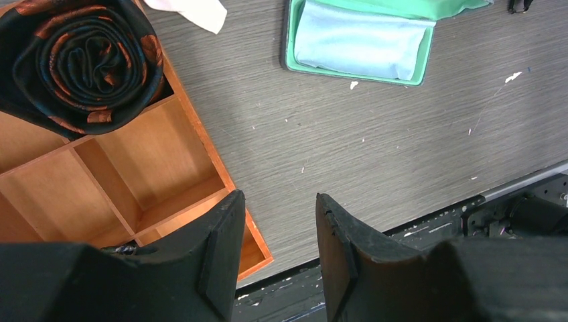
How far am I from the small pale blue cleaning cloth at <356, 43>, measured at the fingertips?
about 213 mm
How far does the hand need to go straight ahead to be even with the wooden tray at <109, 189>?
about 47 mm
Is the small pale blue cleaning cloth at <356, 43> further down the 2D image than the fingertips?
no
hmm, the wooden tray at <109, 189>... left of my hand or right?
left
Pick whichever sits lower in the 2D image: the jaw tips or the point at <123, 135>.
the jaw tips
